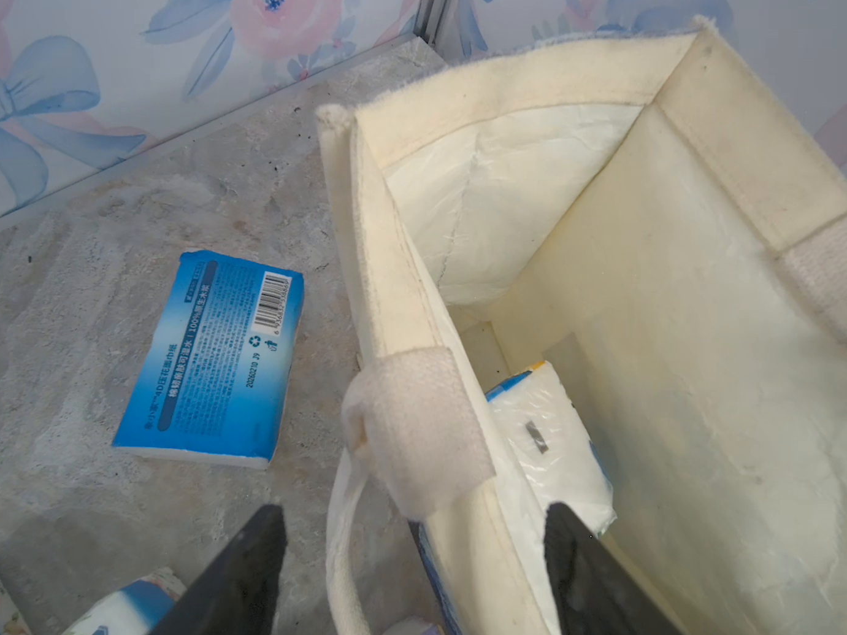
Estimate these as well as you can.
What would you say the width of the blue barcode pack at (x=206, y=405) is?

8.9 centimeters.

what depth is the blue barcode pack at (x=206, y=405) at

26.1 centimeters.

